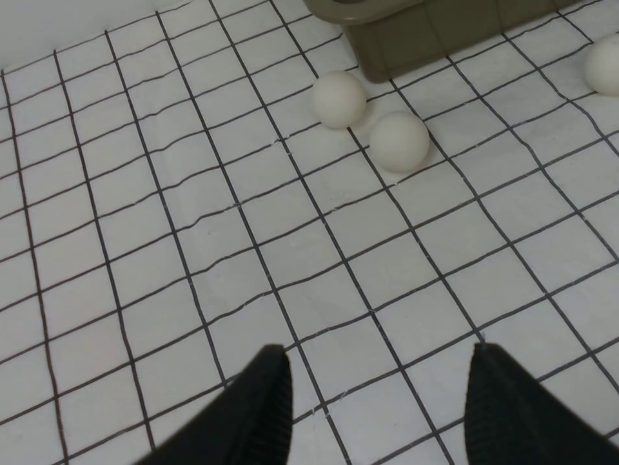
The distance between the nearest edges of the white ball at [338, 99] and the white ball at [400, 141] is 32 millimetres.
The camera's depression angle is 56°.
